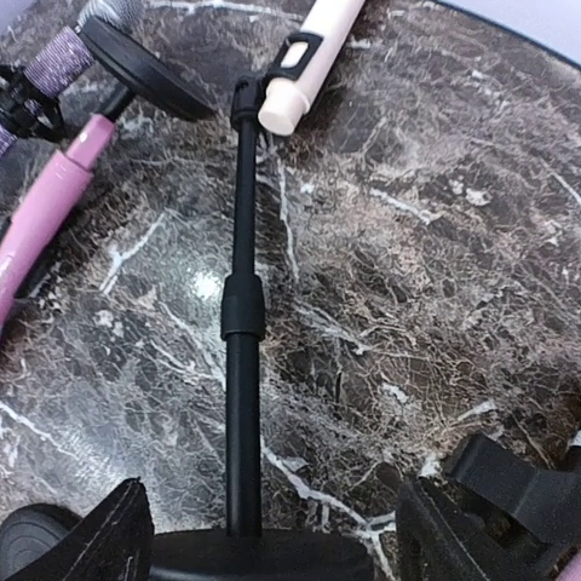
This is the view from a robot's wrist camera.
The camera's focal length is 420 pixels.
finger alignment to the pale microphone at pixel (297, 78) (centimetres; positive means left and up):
-1, +11
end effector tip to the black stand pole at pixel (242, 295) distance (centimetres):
12
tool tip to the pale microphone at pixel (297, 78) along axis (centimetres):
21
